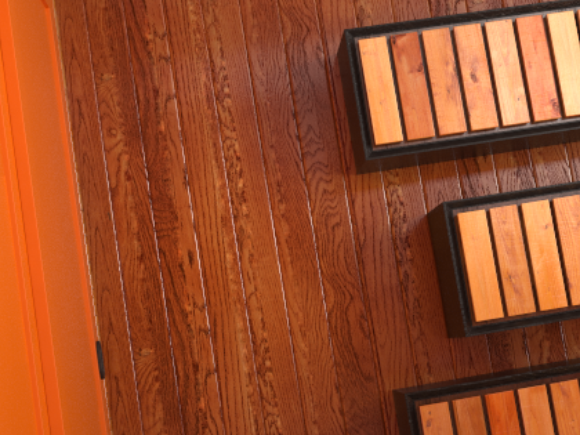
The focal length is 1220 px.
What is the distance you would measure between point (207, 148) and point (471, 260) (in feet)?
2.95

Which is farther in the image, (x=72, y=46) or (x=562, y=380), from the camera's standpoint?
(x=72, y=46)

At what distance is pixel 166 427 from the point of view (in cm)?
369

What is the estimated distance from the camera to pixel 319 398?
3717mm

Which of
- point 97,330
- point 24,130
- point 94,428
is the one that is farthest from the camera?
point 97,330

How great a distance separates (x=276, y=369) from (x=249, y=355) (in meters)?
0.09

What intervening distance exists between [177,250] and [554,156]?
47.7 inches

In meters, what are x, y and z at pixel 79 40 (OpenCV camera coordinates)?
(-0.65, -0.55, 3.81)

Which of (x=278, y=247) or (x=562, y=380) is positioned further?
(x=278, y=247)

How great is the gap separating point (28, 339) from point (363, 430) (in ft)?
4.36

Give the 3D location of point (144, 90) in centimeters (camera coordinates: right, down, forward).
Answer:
(-45, -39, 380)

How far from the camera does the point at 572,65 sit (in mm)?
3525

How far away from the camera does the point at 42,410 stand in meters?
2.72

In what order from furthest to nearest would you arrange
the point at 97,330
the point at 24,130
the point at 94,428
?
1. the point at 97,330
2. the point at 94,428
3. the point at 24,130

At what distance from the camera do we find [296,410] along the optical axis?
12.2 ft

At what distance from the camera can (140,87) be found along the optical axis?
12.5ft

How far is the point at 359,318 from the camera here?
3747 millimetres

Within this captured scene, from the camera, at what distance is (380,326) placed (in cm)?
375

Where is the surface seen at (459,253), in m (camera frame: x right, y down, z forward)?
(0.48, 0.10, 3.49)

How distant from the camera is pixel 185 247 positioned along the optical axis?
375cm

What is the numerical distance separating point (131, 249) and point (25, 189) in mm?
935

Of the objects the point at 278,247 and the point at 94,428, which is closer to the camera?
the point at 94,428

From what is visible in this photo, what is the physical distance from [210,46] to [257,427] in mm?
1176
